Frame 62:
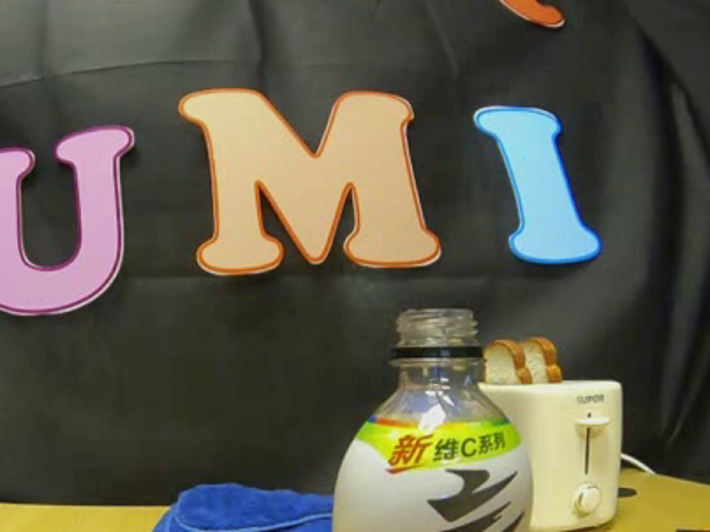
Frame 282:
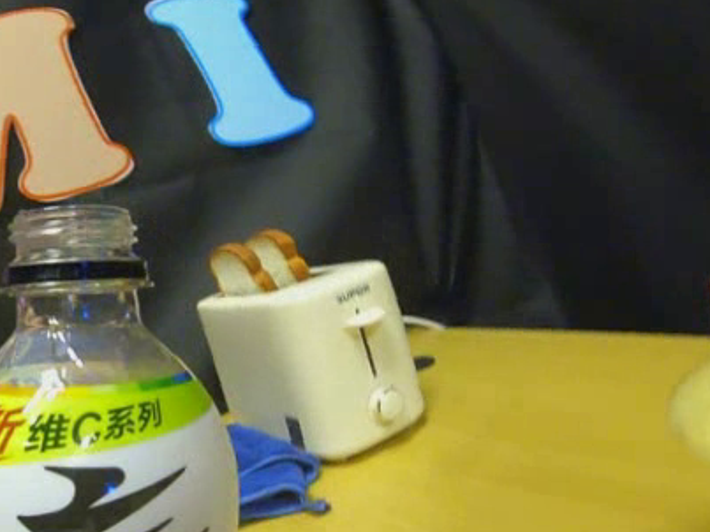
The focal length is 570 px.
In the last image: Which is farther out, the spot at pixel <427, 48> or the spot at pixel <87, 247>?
The spot at pixel <427, 48> is the farther one.

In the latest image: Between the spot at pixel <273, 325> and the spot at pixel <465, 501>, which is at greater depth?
The spot at pixel <273, 325>, it's more distant.

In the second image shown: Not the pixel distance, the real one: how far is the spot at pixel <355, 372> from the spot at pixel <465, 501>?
roughly 148 millimeters

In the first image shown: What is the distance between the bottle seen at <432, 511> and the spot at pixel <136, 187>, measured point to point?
The distance is about 724 millimeters.

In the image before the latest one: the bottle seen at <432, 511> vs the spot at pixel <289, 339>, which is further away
That's the spot at pixel <289, 339>.

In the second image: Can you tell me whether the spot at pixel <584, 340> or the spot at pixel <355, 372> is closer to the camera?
The spot at pixel <355, 372> sits closer.

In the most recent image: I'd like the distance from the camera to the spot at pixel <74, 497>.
Somewhere near 71 millimeters.

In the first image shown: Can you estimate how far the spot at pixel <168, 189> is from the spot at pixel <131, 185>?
Somewhere around 55 millimeters.

